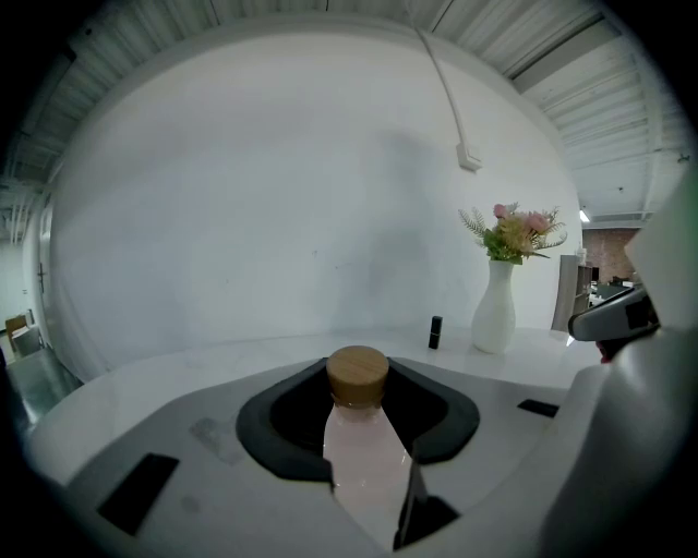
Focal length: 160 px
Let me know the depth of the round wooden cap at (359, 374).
7.7 cm
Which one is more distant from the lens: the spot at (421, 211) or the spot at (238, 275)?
the spot at (421, 211)
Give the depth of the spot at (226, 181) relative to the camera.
34.1 cm
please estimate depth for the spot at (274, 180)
36.5 cm
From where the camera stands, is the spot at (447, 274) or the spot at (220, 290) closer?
the spot at (220, 290)
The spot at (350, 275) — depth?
42.2 cm
